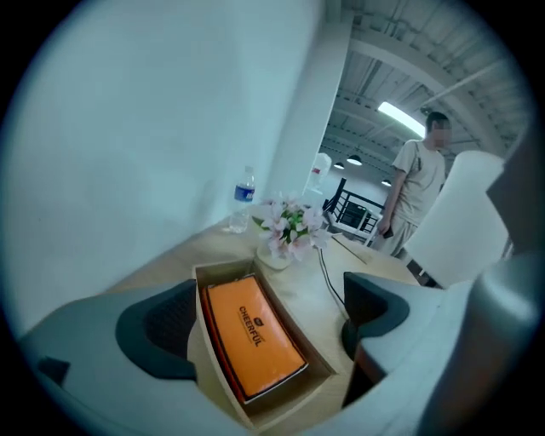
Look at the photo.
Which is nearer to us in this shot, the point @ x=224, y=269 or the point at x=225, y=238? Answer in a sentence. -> Measured from the camera, the closer of the point @ x=224, y=269 and the point at x=225, y=238 is the point @ x=224, y=269.
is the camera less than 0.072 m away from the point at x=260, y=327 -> no
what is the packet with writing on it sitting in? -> an open box on the table
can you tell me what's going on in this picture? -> a gripper is held over a table with an orange packet in an open box, a vase of pink and white flowers and a water bottle, while a person stands in the background.
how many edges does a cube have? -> a cube has 12 edges.
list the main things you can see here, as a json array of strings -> ["orange packet", "open box", "vase of flowers", "water bottle", "table", "person", "white chair", "ceiling lights", "gripper jaws"]
